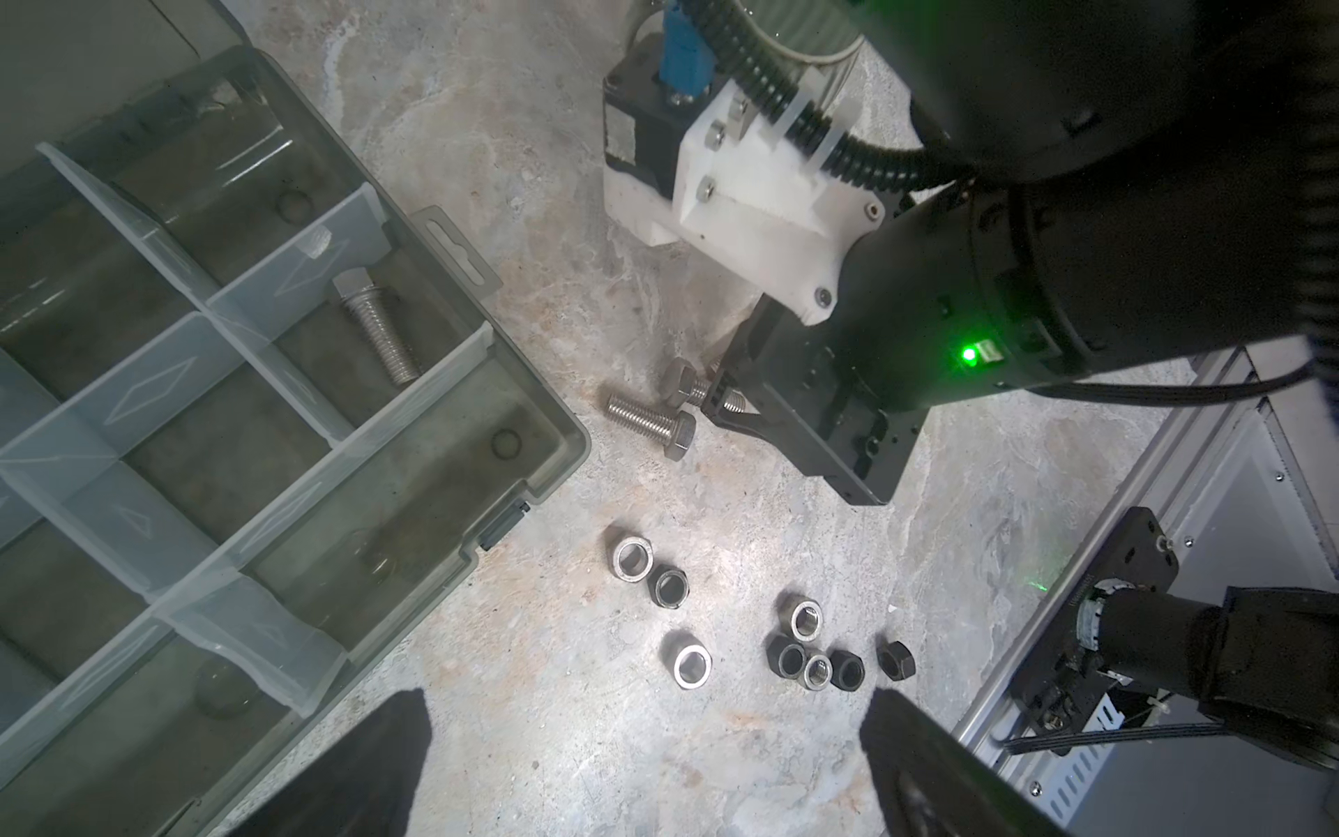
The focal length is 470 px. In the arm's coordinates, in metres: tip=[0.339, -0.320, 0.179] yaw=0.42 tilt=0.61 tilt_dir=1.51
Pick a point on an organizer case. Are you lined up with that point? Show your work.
Organizer case: pixel (406, 493)
Going straight down, the gripper lands at: (548, 565)
Gap right in the picture ~ -0.069 m
Gap up in the picture ~ 0.039 m
Picture right, in the arm's axes = (cos(yaw), sin(yaw)) = (cos(0.42), sin(0.42)) = (0.913, 0.408)
Picture up, in the arm's axes = (-sin(yaw), cos(yaw)) = (-0.408, 0.913)
Move = gap right * picture right + gap up * picture up = -0.069 * (0.913, 0.408) + 0.039 * (-0.408, 0.913) = (-0.079, 0.007) m
Goal = tip + move = (0.339, -0.320) + (-0.079, 0.007) = (0.260, -0.313) m
Distance to move = sqrt((-0.079)**2 + 0.007**2) = 0.079 m
Lined up (within 0.02 m)? 0.079 >= 0.02, so no
